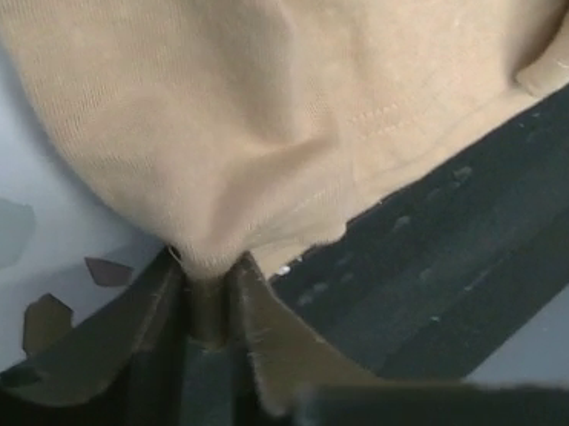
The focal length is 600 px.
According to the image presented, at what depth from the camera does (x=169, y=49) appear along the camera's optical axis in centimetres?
12.2

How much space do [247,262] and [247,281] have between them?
1.2cm

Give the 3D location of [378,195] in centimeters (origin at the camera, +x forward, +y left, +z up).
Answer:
(18.2, -2.8, 0.6)

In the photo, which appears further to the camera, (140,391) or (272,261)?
(272,261)

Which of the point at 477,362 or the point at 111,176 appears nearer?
the point at 111,176

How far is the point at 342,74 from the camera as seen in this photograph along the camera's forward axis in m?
0.155

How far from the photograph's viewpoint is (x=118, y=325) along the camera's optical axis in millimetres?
92

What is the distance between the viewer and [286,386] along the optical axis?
70mm

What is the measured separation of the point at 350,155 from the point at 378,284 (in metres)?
0.059

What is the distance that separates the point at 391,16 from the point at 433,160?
0.051 meters

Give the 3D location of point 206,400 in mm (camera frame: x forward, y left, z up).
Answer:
(173, 22, -53)

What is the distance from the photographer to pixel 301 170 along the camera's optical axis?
14.0cm

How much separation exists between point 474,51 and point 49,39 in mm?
129

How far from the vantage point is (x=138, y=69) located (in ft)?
0.395

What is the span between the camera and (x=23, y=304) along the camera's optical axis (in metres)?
0.131

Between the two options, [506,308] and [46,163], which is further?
[506,308]

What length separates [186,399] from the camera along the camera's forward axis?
0.168m

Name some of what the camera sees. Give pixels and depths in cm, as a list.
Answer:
- cloth (246, 19): 11.9 cm
